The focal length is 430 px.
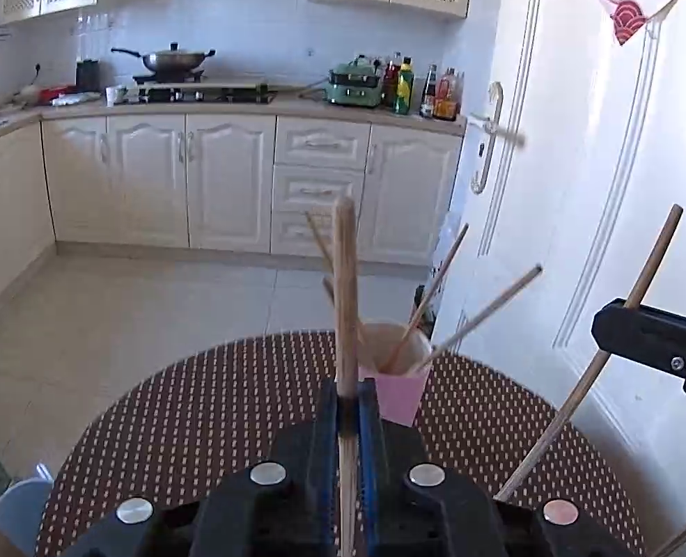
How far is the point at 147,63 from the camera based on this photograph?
5.619 ft

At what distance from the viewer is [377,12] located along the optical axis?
1856 millimetres

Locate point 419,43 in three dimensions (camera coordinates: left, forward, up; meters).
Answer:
(-0.386, 1.938, 1.199)

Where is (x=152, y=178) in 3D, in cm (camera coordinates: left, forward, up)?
(86.4, 178.8, 45.5)

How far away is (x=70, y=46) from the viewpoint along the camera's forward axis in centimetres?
181.8

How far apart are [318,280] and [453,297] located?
1.009 metres

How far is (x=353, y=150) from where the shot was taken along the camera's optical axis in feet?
5.783

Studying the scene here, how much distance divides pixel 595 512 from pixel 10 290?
6.959 feet

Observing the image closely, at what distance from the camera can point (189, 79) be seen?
6.031ft

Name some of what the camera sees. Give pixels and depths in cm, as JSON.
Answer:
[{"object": "single wooden chopstick", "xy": [345, 286], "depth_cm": 11.4}]

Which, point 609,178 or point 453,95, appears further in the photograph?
point 453,95

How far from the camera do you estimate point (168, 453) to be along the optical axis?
1.159 feet

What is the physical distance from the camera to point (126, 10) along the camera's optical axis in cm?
175.8

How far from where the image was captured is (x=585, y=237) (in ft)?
1.855

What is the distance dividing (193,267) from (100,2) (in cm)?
148.0

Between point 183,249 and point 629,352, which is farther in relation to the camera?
point 183,249

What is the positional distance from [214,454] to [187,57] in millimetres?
1940
